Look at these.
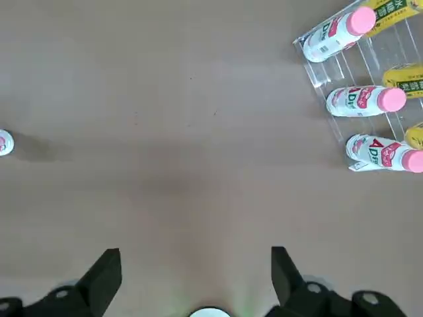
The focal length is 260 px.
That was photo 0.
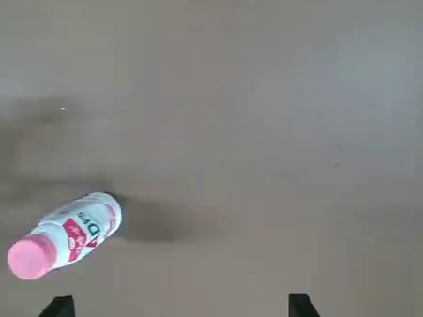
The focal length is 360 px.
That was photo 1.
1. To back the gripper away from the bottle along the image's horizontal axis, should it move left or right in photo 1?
Right
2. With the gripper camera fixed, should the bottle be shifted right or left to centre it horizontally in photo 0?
Left
